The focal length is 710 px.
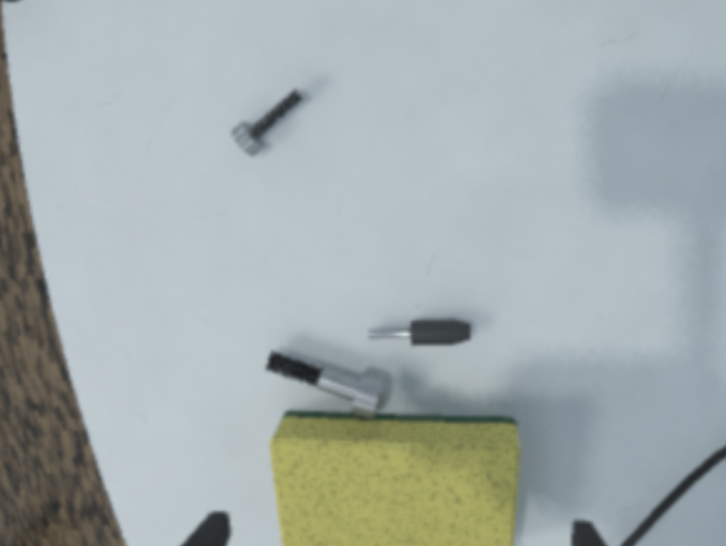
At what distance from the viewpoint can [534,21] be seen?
0.830 feet

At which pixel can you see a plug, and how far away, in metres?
(429,331), 0.281 metres

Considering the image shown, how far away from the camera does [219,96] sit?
0.278 metres

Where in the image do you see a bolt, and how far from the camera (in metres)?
(331, 381), 0.289 metres

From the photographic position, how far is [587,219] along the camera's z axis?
0.886 feet

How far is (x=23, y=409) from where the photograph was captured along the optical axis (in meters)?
1.387

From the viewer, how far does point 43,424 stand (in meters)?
1.389

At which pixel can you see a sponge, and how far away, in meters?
(396, 492), 0.282 meters
